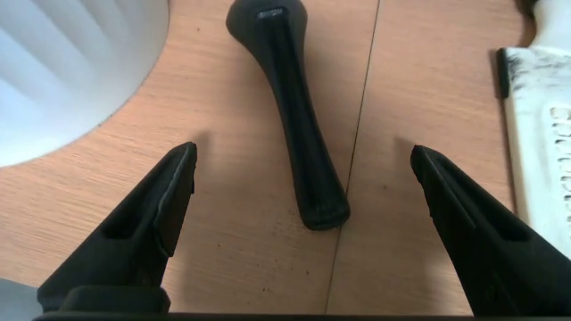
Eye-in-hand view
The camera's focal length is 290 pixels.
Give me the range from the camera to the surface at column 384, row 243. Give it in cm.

15.2

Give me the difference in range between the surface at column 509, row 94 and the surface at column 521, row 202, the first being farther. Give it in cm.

2.8

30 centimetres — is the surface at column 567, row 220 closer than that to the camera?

Yep

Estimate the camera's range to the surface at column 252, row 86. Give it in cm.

19.8

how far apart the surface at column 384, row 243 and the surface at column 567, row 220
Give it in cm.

9.3

